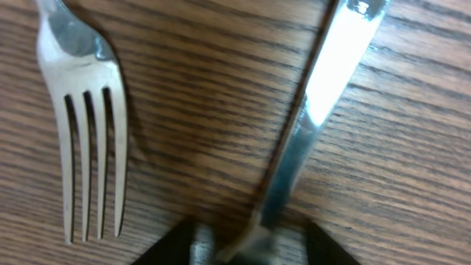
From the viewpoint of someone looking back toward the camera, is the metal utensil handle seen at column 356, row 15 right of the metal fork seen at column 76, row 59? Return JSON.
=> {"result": "no"}
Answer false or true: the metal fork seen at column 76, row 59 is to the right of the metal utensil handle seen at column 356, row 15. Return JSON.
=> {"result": "false"}
